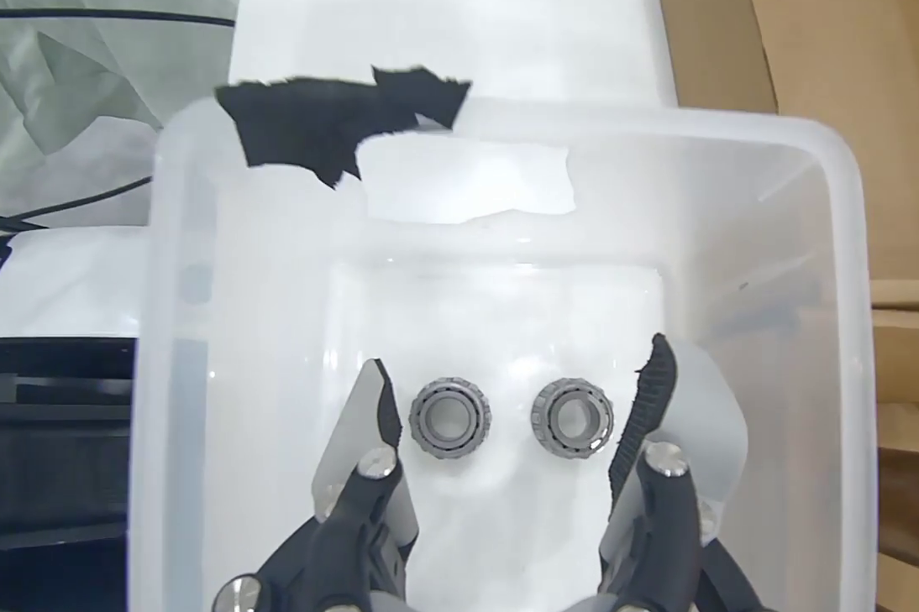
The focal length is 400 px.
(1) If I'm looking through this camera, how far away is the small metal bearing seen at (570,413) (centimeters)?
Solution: 19.4
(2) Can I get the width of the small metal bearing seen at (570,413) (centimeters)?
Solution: 3.8
